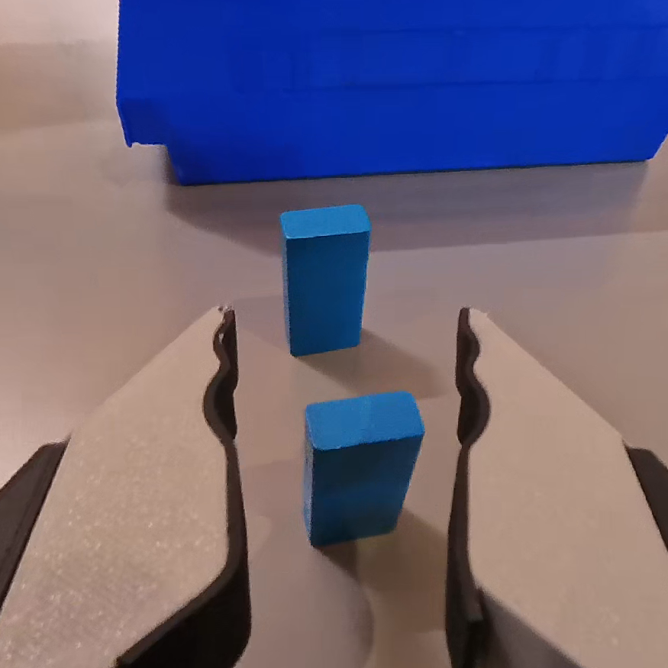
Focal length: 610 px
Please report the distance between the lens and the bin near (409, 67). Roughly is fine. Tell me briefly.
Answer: 28 cm or so.
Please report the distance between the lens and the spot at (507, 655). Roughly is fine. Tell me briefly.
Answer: 7 cm or so.
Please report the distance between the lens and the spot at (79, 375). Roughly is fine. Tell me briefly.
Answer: 24 cm or so.
